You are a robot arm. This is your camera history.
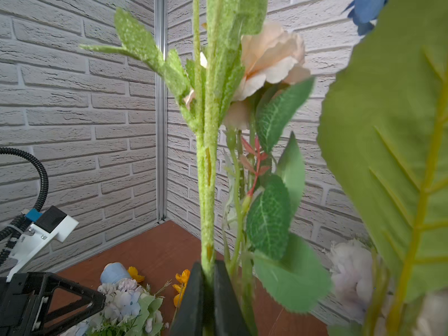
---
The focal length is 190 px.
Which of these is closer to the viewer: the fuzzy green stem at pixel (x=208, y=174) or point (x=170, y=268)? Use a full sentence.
In the depth comparison of the fuzzy green stem at pixel (x=208, y=174) and point (x=170, y=268), the closer one is the fuzzy green stem at pixel (x=208, y=174).
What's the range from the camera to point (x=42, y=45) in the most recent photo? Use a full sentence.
Along the camera's viewing axis, point (x=42, y=45) in the most recent photo is 43.7 centimeters out.
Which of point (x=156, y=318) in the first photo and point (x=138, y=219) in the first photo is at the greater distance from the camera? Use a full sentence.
Of point (x=156, y=318) in the first photo and point (x=138, y=219) in the first photo, the more remote from the camera is point (x=138, y=219) in the first photo.
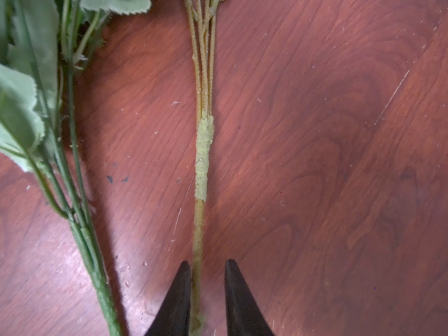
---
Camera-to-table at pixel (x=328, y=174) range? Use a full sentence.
Judging by eye, the table at pixel (x=328, y=174) is 13.7 centimeters from the camera.
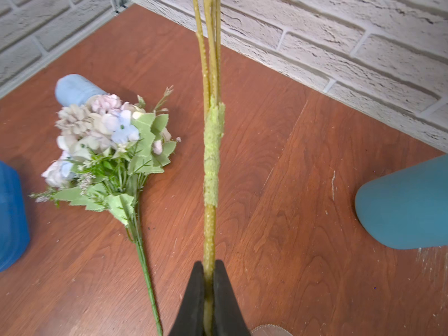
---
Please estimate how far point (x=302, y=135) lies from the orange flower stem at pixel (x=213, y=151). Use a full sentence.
Between point (x=302, y=135) and the orange flower stem at pixel (x=213, y=151), the distance is 33.7 centimeters.
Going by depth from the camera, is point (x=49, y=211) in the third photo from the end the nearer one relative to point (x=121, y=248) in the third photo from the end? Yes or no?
Yes
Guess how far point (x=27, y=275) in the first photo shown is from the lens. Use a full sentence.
From the lens, point (x=27, y=275) in the first photo shown is about 20.1 centimeters away.
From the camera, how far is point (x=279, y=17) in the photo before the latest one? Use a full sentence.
The camera depth at point (x=279, y=17) in the photo before the latest one is 13.2 centimeters.
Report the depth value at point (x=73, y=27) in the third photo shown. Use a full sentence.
Point (x=73, y=27) in the third photo shown is at a depth of 45.5 centimeters.
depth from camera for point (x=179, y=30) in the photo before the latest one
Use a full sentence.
The image puts point (x=179, y=30) in the photo before the latest one at a depth of 11.6 centimeters.
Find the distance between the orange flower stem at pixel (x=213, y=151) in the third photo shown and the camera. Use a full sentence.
Judging by eye, the orange flower stem at pixel (x=213, y=151) in the third photo shown is 8.5 centimeters from the camera.
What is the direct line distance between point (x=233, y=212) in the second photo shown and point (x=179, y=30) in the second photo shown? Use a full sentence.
In the real scene, point (x=233, y=212) in the second photo shown and point (x=179, y=30) in the second photo shown are separated by 11.4 centimeters, point to point.
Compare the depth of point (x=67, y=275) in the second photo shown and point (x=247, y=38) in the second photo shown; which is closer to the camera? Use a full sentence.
Measured from the camera, the closer of point (x=67, y=275) in the second photo shown and point (x=247, y=38) in the second photo shown is point (x=67, y=275) in the second photo shown.
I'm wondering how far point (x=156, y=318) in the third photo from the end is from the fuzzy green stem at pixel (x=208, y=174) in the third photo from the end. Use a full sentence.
Point (x=156, y=318) in the third photo from the end lies at a distance from the fuzzy green stem at pixel (x=208, y=174) in the third photo from the end of about 44.0 centimeters.
